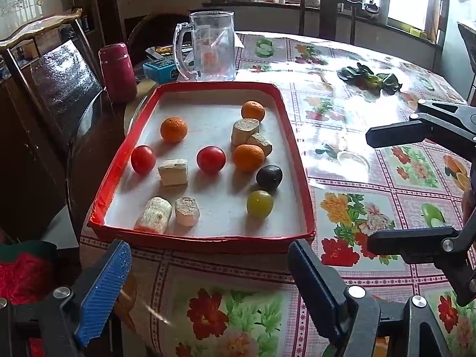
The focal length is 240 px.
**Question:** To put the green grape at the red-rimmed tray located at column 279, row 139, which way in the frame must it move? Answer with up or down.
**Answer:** up

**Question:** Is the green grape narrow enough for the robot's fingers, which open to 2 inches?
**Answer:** yes

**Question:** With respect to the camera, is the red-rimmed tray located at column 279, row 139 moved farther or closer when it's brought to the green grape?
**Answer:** closer

